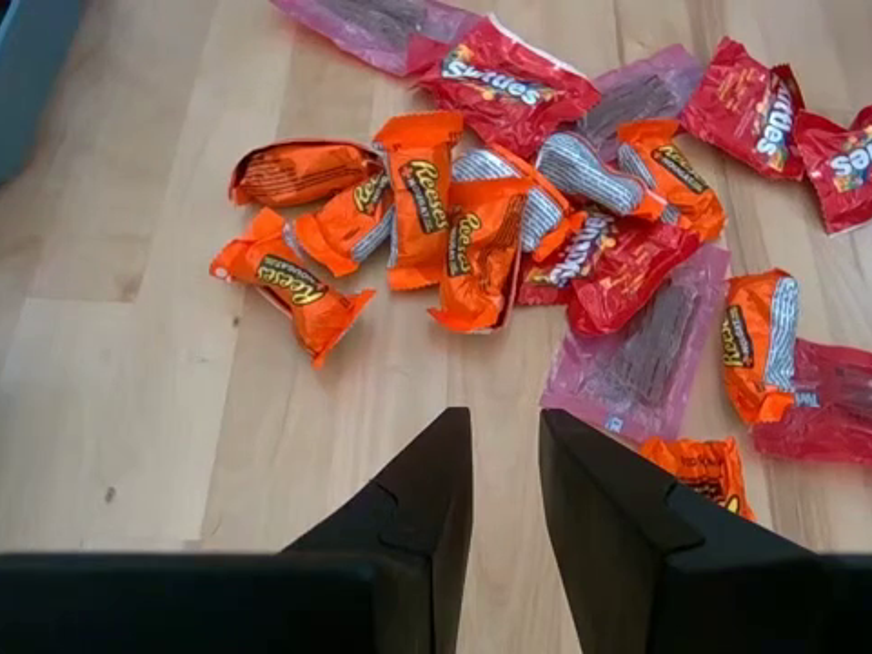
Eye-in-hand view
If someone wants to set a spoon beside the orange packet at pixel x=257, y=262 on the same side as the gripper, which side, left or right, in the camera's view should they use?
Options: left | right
right
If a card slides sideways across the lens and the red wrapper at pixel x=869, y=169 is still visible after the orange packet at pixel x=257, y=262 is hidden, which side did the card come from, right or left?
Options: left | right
left
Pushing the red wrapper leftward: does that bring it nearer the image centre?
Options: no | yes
yes
